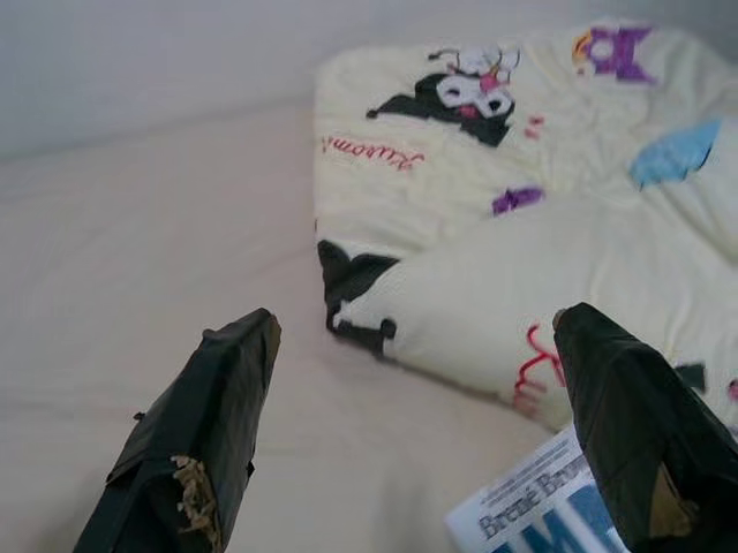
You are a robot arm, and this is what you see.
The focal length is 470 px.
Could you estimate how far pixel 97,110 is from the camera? 84.9 cm
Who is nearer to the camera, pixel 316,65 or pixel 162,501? pixel 162,501
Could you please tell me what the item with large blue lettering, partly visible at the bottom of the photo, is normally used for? Reading
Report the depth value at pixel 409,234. 46.6 cm
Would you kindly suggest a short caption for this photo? Gripper above a bed with cartoon-print fabric
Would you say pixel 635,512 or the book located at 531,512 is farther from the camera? the book located at 531,512
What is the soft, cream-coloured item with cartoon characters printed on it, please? A folded blanket or similar fabric
